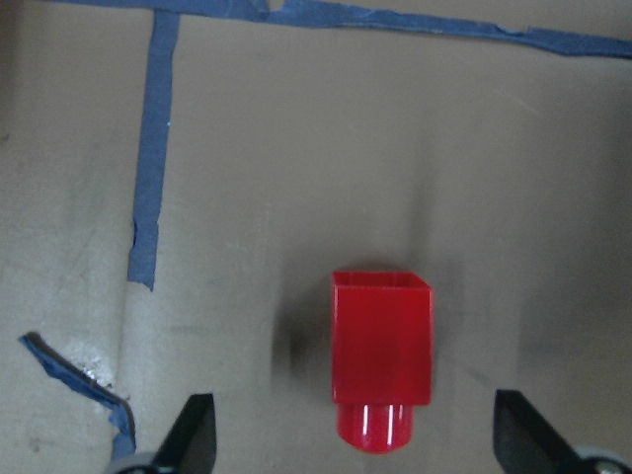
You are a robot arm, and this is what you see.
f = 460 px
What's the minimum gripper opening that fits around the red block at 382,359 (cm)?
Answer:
3.0
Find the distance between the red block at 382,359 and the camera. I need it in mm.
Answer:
141
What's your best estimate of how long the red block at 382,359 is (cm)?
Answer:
5.9
